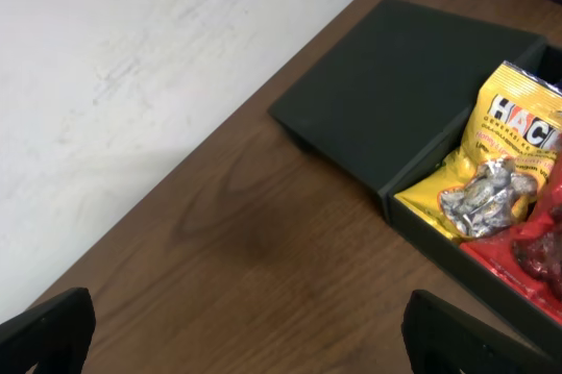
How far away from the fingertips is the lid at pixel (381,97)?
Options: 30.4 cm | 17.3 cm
30.4 cm
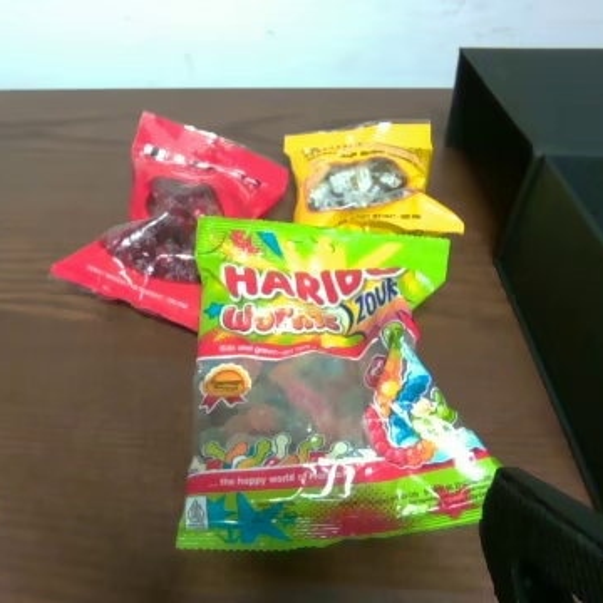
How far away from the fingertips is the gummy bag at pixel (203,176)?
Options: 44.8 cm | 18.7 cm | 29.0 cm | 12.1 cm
29.0 cm
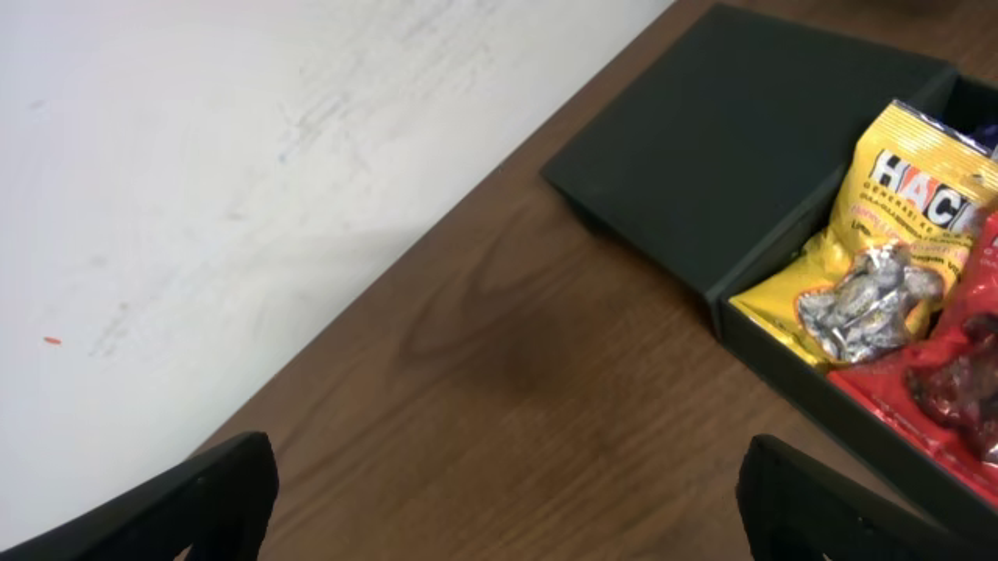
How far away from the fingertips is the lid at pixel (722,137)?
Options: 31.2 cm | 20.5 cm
31.2 cm
